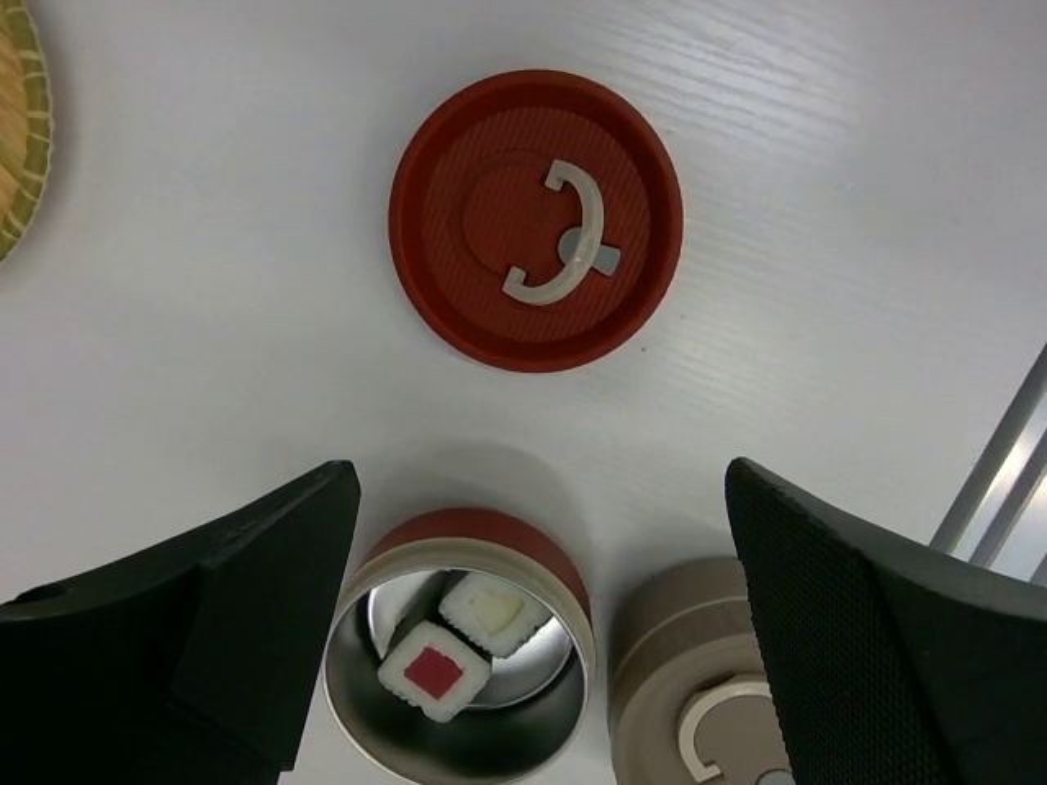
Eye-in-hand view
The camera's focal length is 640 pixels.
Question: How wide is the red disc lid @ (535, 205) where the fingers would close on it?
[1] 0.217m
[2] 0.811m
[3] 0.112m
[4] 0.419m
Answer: 3

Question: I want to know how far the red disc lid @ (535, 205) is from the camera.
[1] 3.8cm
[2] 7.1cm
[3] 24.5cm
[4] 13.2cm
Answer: 3

